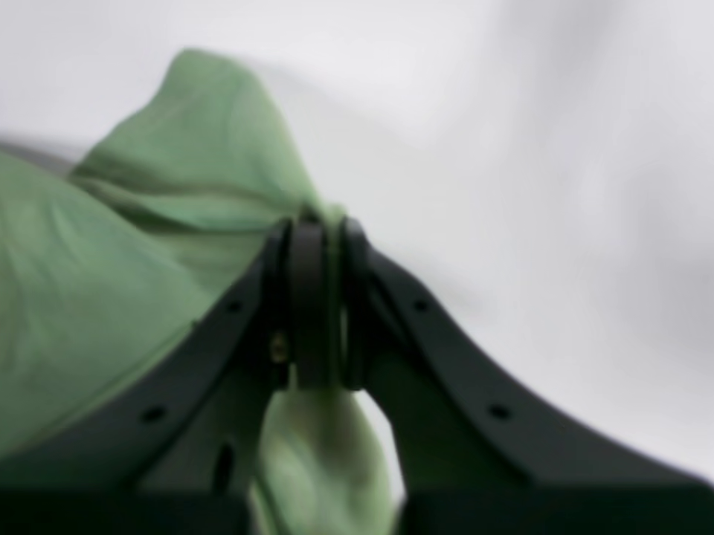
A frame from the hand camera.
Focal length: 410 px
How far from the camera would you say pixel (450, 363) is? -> 6.8 cm.
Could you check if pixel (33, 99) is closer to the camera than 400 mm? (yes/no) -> Yes.
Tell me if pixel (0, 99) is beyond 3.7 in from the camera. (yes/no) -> Yes.
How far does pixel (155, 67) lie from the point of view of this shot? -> 20.0 cm.
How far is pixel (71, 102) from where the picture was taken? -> 20.3 cm.
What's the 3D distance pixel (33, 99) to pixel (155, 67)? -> 7.2 cm.
